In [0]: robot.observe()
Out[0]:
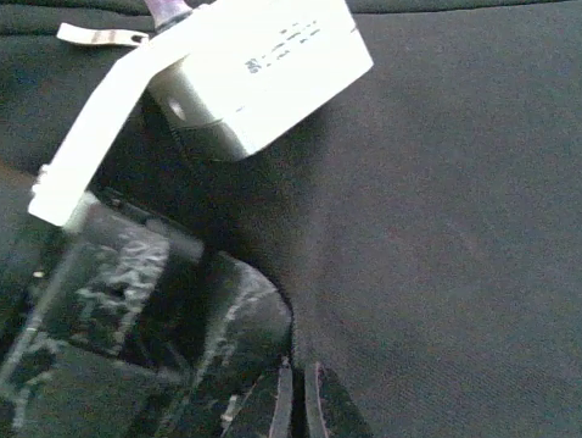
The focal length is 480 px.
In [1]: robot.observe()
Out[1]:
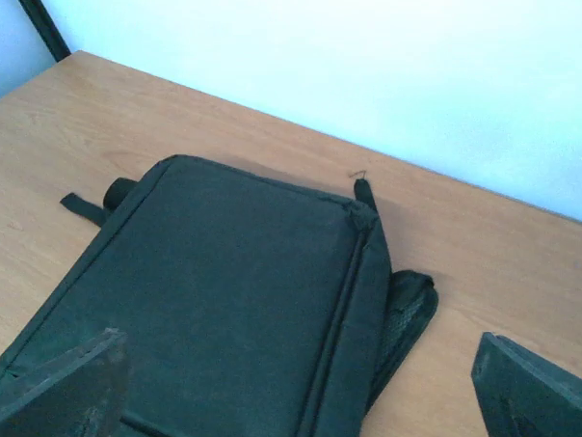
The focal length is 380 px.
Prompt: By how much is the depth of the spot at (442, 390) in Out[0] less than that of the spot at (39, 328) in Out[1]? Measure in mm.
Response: 177

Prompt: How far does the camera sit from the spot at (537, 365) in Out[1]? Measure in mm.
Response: 72

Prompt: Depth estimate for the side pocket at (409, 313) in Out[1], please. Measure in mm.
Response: 409

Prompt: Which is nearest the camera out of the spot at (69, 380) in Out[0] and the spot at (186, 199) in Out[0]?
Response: spot at (69, 380) in Out[0]

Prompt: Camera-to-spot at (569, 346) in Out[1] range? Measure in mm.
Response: 398

